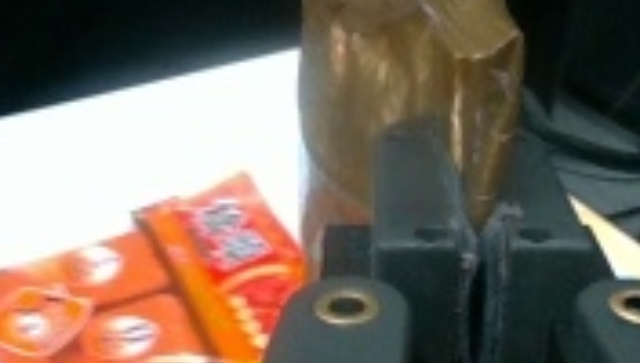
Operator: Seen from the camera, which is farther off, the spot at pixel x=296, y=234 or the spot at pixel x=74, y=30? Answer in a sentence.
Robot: Between the spot at pixel x=296, y=234 and the spot at pixel x=74, y=30, the object deeper in the scene is the spot at pixel x=74, y=30.
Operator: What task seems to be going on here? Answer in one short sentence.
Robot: A gripper seems to be picking up or moving a packaged item.
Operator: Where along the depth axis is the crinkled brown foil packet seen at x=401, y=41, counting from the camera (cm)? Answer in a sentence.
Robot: Measured from the camera, the crinkled brown foil packet seen at x=401, y=41 is 10.7 centimeters away.
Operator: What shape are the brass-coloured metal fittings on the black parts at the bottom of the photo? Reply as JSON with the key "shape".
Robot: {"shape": "ring"}
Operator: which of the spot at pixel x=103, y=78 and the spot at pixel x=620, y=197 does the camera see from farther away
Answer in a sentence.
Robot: When the spot at pixel x=103, y=78 and the spot at pixel x=620, y=197 are compared by camera distance, the farther is the spot at pixel x=620, y=197.
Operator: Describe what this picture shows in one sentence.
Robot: A dark gripper is closed around a crinkled, shiny brown packet, with orange and red packaging lying on a bright white surface to the left.
